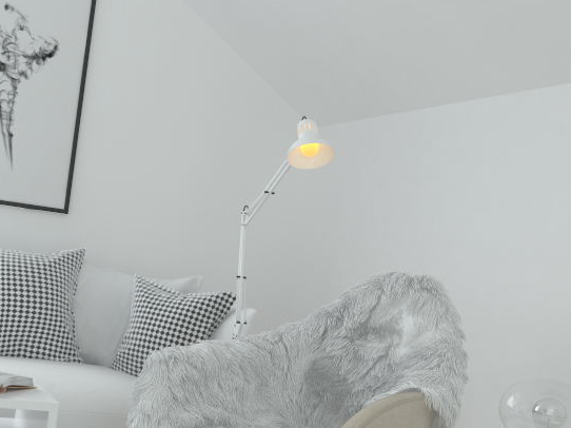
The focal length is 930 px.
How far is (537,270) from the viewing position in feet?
9.97

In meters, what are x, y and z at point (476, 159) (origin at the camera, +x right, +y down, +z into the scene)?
(0.67, -0.19, 3.41)

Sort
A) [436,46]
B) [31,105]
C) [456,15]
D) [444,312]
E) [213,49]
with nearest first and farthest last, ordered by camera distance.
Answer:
[444,312] → [456,15] → [436,46] → [31,105] → [213,49]

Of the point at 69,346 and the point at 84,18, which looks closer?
the point at 69,346

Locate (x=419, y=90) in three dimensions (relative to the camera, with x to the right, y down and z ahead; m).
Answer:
(0.51, -0.47, 3.67)

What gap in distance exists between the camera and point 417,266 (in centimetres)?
364

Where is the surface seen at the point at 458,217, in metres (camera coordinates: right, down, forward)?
(0.62, 0.02, 3.45)

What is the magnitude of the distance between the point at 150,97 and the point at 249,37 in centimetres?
52

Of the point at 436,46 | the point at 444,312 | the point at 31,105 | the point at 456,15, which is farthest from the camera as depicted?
the point at 31,105

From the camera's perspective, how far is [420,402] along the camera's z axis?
2.24 metres

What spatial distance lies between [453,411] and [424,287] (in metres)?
0.47

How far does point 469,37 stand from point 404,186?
0.80 metres

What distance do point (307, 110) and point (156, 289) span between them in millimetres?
1351

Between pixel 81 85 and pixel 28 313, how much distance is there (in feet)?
3.83

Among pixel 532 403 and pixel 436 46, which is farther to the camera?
pixel 436 46

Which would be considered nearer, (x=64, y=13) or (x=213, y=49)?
(x=64, y=13)

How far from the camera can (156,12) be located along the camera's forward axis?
14.0ft

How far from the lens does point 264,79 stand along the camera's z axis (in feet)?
14.7

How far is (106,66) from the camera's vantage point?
164 inches

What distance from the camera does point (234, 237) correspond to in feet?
14.6

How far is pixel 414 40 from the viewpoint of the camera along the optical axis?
11.1 feet

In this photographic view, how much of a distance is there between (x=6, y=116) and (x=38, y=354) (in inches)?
44.3

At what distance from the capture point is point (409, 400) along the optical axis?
219 cm
